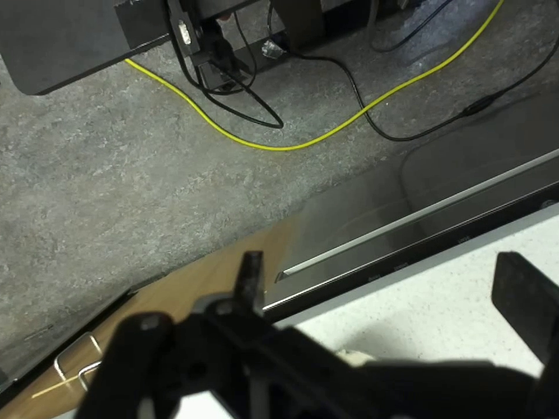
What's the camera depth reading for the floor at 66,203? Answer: 1.4 m
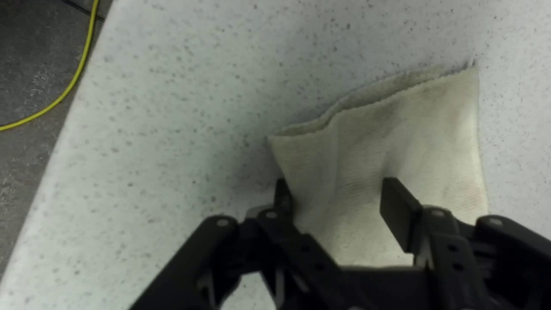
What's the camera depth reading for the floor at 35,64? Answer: 0.8 m
